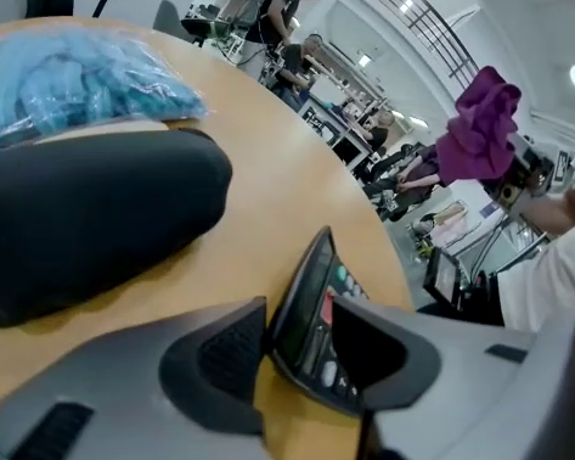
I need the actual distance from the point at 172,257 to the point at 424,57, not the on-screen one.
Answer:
174.5 inches
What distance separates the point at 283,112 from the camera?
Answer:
19.4 inches
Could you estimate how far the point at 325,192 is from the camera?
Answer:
13.0 inches
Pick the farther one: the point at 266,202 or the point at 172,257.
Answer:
the point at 266,202
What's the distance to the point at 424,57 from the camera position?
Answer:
76.5 inches
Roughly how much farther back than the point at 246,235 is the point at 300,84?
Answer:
57.5 inches
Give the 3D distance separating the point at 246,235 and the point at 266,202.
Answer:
2.3 inches
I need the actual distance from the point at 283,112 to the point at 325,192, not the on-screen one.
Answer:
13.4 inches
